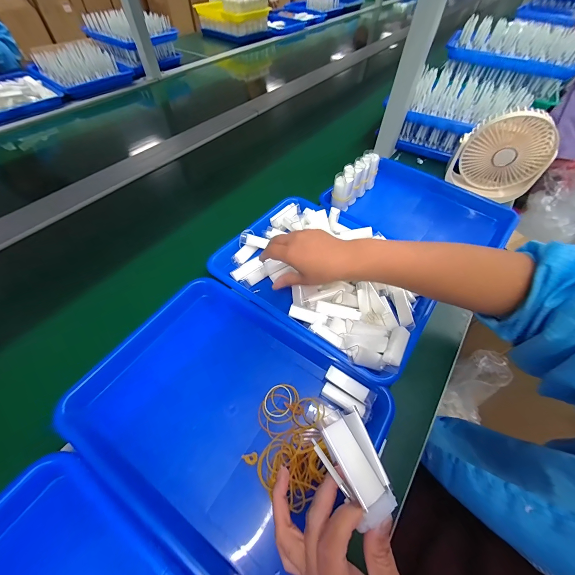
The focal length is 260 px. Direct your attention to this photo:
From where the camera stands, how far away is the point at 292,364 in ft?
1.20

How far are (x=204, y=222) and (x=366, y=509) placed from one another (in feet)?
2.37

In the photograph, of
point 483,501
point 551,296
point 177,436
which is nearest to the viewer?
point 483,501

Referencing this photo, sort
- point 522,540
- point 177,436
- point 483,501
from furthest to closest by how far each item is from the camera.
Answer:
point 177,436 > point 483,501 > point 522,540

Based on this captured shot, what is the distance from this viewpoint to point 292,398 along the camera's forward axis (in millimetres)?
334

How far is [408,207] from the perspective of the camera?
589 mm

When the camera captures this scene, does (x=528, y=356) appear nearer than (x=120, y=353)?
Yes

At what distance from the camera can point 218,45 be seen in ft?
4.34

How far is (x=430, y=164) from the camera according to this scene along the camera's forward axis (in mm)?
670

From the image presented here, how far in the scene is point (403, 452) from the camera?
311 millimetres

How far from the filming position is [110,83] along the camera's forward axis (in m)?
0.90

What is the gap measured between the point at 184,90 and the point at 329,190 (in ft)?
3.44

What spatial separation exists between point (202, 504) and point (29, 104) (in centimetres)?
113.0

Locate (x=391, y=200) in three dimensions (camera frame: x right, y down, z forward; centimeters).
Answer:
(23.4, -19.6, 59.0)

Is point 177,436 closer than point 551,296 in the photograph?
No

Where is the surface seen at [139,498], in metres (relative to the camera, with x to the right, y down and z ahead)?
(-0.146, 0.209, 0.260)

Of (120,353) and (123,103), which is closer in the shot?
(120,353)

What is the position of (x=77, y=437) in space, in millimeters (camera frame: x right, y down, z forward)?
(-228, 163, 285)

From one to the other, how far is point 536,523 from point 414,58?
2.268 feet

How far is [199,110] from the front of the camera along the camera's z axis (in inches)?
50.01

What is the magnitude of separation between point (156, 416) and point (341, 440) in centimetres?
24.7

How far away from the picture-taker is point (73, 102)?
84.8 centimetres

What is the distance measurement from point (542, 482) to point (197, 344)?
0.38 meters
